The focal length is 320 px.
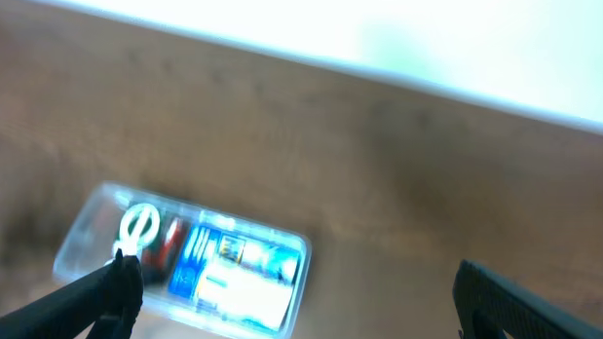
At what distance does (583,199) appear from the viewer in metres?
0.569

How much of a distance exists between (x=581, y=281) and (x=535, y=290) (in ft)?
0.260

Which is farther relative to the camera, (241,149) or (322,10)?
(241,149)

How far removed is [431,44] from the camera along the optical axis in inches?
21.29

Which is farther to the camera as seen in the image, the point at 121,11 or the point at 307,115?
the point at 121,11

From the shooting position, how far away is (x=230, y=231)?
502 mm

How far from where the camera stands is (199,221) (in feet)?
1.671

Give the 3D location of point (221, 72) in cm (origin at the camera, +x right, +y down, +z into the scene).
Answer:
(-17.1, -20.8, 67.2)

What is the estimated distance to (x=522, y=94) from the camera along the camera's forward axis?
58.5cm

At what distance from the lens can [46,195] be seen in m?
0.550

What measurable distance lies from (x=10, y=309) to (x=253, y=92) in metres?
0.539

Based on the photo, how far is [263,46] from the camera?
0.658 m

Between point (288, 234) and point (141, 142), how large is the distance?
333 mm

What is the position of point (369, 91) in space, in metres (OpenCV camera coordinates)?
(0.142, -0.164, 0.659)

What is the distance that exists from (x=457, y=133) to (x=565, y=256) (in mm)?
269

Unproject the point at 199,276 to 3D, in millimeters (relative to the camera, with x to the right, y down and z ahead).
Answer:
(-152, 159, 468)

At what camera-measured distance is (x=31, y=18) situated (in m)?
0.730

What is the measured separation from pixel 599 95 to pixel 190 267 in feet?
2.420

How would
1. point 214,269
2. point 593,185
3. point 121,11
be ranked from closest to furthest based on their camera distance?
point 214,269
point 593,185
point 121,11

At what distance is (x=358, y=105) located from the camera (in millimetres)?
643

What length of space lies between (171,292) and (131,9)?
24.11 inches

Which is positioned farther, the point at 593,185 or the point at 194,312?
the point at 593,185

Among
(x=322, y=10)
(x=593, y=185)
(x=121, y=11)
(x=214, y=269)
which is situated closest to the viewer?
(x=214, y=269)
